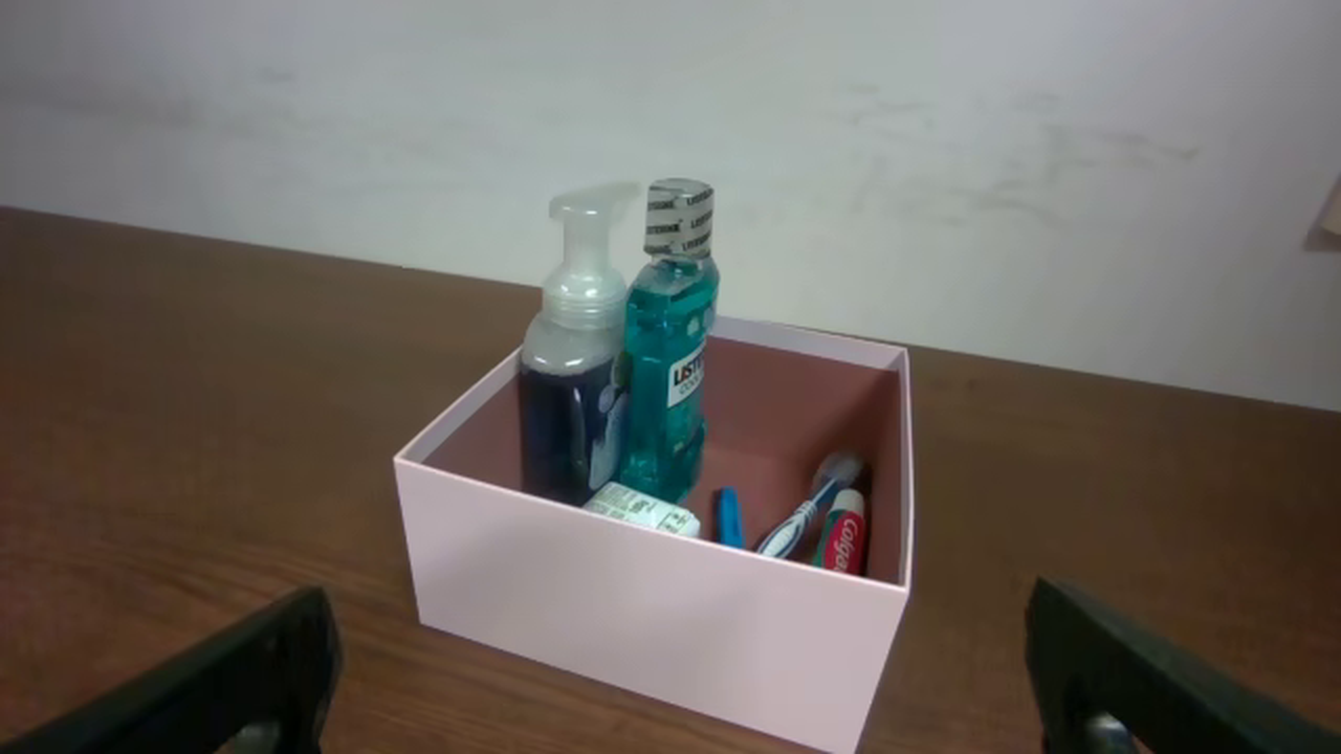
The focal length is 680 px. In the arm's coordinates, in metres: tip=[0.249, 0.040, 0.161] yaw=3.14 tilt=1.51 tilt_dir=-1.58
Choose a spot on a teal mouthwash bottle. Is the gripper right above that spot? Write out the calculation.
Teal mouthwash bottle: pixel (673, 294)
Spot straight below the gripper: below the image
Error right in the image ≈ 0.005 m
Error up in the image ≈ 0.228 m
Image right, in the arm's axes = (cos(yaw), sin(yaw)) = (cos(3.14), sin(3.14)) = (-1.000, 0.002)
Image up, in the arm's axes = (-sin(yaw), cos(yaw)) = (-0.002, -1.000)
Move = error right × image right + error up × image up = 0.005 × (-1.000, 0.002) + 0.228 × (-0.002, -1.000) = (-0.005, -0.228) m
Target = tip + move = (0.249, 0.040) + (-0.005, -0.228) = (0.244, -0.188) m
Length of the move = √((-0.005)² + (-0.228)²) = 0.228 m
Lined up (within 0.02 m)? 0.228 ≥ 0.02, so no
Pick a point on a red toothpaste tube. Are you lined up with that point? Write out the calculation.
Red toothpaste tube: pixel (841, 551)
Spot straight below the gripper: below the image
Error right in the image ≈ 0.099 m
Error up in the image ≈ 0.193 m
Image right, in the arm's axes = (cos(yaw), sin(yaw)) = (cos(3.14), sin(3.14)) = (-1.000, 0.002)
Image up, in the arm's axes = (-sin(yaw), cos(yaw)) = (-0.002, -1.000)
Move = error right × image right + error up × image up = 0.099 × (-1.000, 0.002) + 0.193 × (-0.002, -1.000) = (-0.099, -0.193) m
Target = tip + move = (0.249, 0.040) + (-0.099, -0.193) = (0.150, -0.153) m
Length of the move = √((-0.099)² + (-0.193)²) = 0.217 m
Lined up (within 0.02 m)? 0.217 ≥ 0.02, so no
